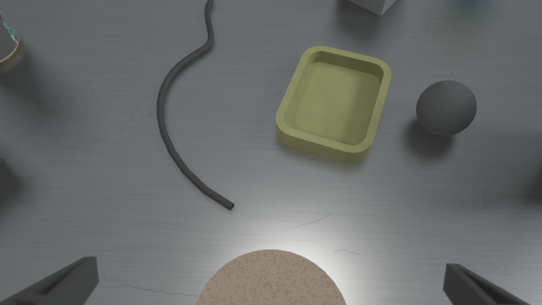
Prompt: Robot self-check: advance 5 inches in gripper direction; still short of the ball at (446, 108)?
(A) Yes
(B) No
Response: A

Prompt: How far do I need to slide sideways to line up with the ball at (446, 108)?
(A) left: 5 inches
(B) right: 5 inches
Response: B

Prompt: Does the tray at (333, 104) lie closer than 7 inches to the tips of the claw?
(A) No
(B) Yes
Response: A

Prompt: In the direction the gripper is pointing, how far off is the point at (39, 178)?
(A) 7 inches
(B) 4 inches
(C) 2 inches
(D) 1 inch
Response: A

